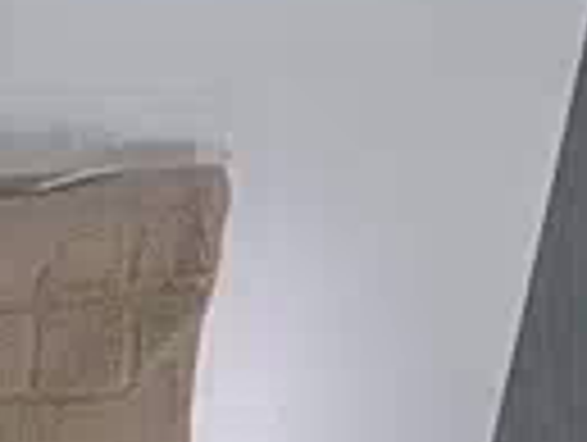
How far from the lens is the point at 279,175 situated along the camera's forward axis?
0.354 metres

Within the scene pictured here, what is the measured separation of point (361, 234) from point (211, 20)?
0.367 ft

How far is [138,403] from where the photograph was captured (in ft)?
1.075

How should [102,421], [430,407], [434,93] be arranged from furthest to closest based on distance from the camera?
1. [430,407]
2. [434,93]
3. [102,421]

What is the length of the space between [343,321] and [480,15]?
5.20 inches

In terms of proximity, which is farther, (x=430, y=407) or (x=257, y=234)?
(x=430, y=407)

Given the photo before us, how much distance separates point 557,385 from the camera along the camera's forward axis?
2067mm

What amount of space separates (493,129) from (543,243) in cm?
150.6

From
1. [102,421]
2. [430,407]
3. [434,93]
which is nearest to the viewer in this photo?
[102,421]

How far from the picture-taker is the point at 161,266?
12.31 inches

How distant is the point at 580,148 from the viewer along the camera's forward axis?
1.848m

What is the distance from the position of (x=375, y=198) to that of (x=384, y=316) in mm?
55

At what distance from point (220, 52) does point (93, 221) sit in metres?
0.072

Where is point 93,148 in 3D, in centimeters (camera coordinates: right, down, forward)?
(-6.2, -2.2, 30.7)

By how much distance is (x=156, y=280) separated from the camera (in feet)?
1.028

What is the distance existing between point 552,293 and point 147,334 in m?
1.726

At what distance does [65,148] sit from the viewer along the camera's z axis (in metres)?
0.302

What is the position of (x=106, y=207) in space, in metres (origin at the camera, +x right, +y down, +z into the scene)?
(-0.055, -0.004, 0.295)

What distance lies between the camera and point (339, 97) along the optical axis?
0.359 meters

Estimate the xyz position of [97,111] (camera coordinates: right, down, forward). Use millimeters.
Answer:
(-60, -33, 304)

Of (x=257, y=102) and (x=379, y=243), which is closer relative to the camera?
(x=257, y=102)

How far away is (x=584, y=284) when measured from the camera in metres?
2.009
